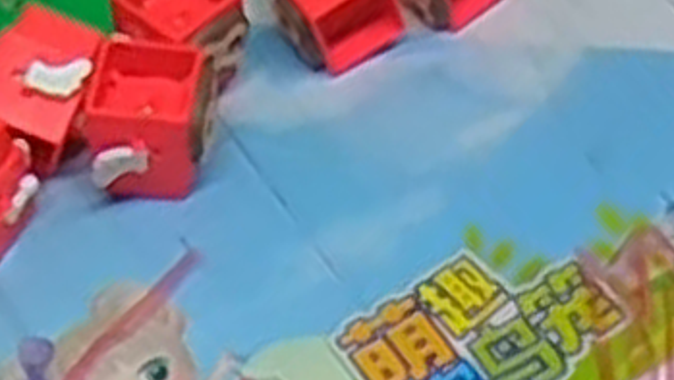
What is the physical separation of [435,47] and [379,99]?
3.2cm

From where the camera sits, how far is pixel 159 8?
50.0cm

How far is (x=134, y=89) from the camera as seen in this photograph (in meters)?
0.474

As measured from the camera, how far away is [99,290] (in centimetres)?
46.7

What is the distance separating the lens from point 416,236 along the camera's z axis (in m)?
0.476

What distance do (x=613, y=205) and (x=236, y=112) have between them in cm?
13.3

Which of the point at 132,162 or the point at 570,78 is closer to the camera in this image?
the point at 132,162

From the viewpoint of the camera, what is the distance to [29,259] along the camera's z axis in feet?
1.565

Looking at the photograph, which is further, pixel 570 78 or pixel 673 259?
pixel 570 78

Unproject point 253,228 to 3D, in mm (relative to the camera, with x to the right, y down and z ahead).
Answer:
(-27, 12, 481)

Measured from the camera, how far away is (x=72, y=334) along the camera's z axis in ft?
1.502

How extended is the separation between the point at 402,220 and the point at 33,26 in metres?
0.135

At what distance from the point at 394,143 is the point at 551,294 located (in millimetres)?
77

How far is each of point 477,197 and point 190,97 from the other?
100 mm

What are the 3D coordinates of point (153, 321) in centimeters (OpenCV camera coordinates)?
(-5.6, 4.0, 46.0)

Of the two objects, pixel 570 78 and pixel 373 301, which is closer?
pixel 373 301

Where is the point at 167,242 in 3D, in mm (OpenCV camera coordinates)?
(-54, 17, 478)

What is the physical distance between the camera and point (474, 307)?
0.461 meters

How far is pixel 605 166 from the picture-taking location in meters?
0.496

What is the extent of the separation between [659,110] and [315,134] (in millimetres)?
122

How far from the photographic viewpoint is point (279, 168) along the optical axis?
49.7 centimetres
